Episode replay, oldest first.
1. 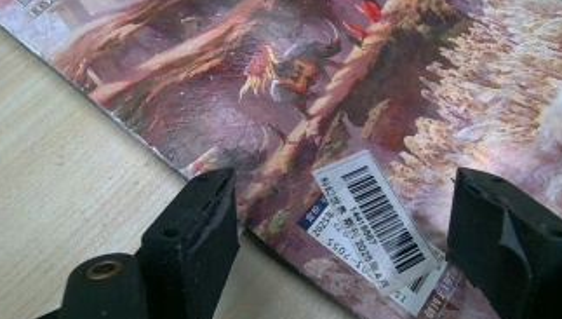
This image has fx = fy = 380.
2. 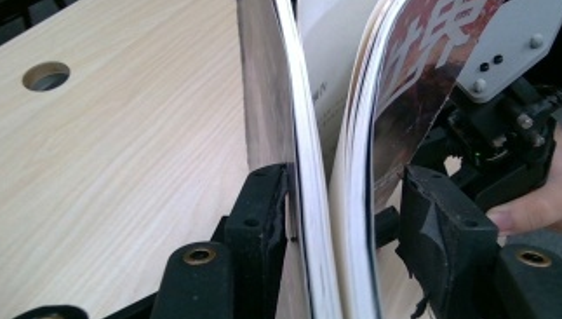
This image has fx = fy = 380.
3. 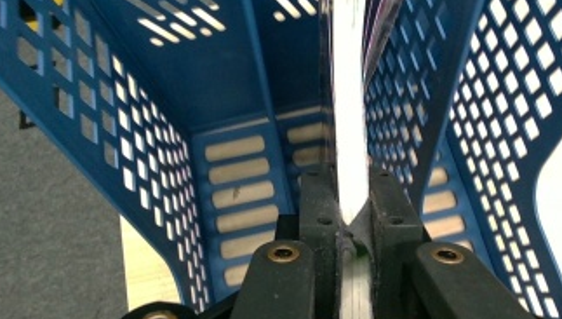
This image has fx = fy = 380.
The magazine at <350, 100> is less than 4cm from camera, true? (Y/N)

N

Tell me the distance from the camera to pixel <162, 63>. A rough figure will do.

28cm

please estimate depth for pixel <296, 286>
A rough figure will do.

6cm

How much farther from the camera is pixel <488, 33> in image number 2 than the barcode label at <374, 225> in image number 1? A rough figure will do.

8cm

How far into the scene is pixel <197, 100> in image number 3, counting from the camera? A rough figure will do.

33cm

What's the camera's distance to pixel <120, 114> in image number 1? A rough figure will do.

13cm

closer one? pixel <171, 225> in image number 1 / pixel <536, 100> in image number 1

Pixel <171, 225> in image number 1

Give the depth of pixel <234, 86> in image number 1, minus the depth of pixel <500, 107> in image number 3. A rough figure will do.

-14cm

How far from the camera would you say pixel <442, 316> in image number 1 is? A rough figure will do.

10cm

